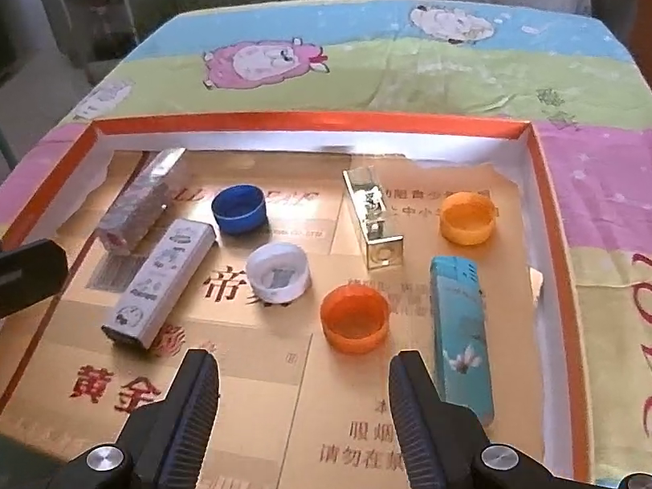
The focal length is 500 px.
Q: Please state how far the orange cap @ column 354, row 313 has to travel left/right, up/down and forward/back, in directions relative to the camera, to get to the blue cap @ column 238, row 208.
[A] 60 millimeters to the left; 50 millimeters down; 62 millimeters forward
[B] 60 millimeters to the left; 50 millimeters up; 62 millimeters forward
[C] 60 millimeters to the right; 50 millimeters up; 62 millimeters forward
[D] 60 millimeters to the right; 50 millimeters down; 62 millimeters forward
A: [B] 60 millimeters to the left; 50 millimeters up; 62 millimeters forward
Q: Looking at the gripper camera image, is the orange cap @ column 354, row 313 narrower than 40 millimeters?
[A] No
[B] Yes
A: [B] Yes
